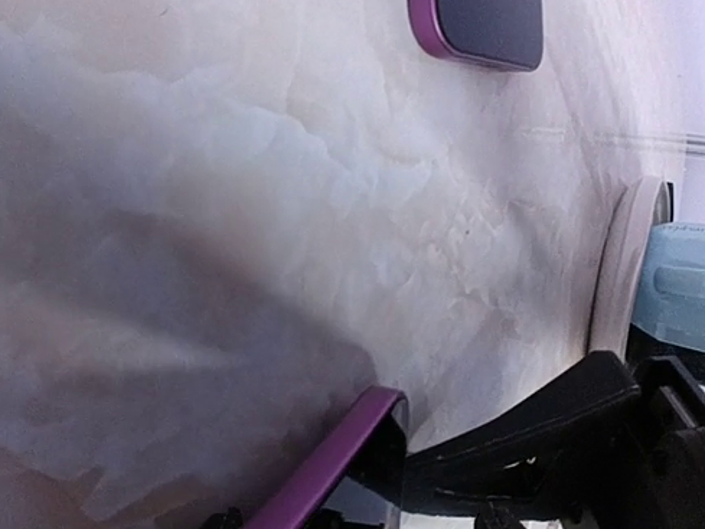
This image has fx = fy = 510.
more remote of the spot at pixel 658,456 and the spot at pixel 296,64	The spot at pixel 658,456
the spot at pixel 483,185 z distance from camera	15.3 cm
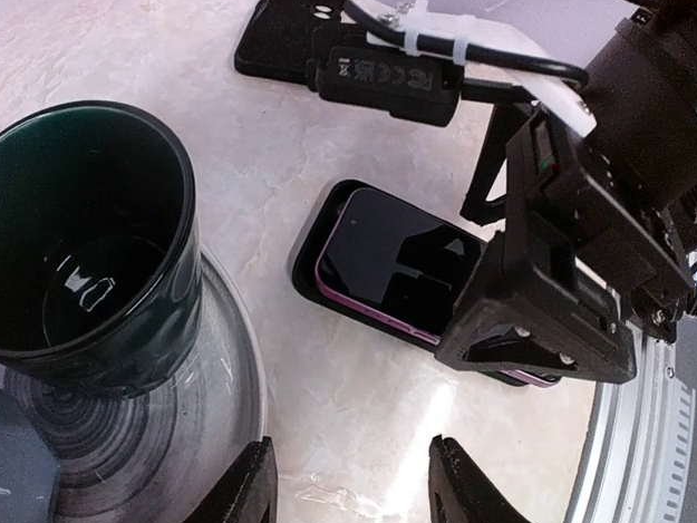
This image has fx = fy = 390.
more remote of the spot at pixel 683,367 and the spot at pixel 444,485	The spot at pixel 683,367
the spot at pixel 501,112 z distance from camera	16.2 cm
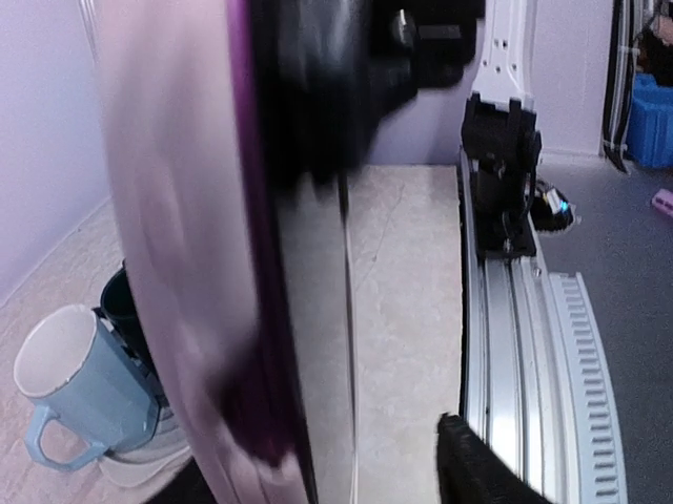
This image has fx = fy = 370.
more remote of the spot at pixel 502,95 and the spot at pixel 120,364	The spot at pixel 502,95
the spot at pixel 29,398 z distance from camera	16.8 cm
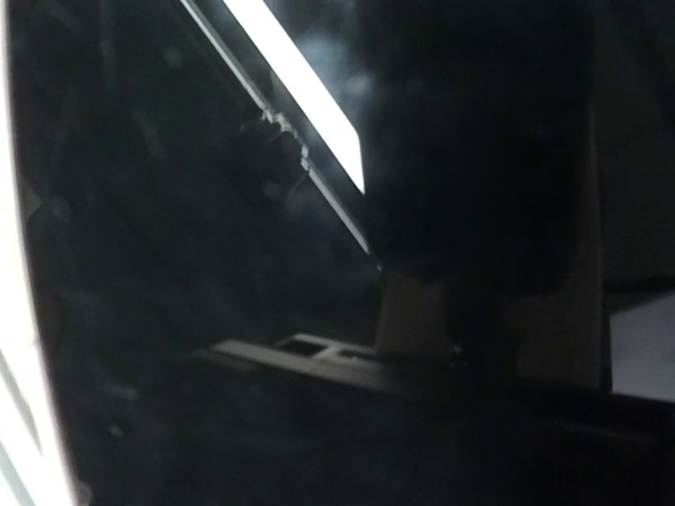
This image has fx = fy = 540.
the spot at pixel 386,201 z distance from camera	12.2 cm
